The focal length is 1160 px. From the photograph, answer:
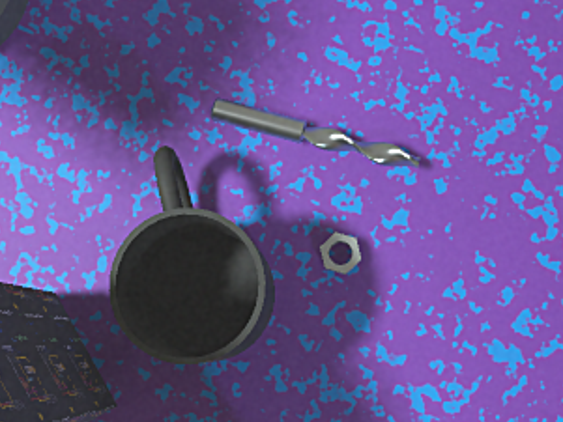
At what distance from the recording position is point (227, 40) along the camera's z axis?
627 mm

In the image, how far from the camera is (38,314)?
55.0 centimetres

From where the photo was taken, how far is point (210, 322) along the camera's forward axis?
1.988 ft

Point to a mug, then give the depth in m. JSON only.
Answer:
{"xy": [189, 279], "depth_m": 0.609}

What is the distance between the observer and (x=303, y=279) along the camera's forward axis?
610 millimetres

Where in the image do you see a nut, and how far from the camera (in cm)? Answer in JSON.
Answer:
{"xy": [346, 241], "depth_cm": 60.1}

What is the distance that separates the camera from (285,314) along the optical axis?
1.996 ft
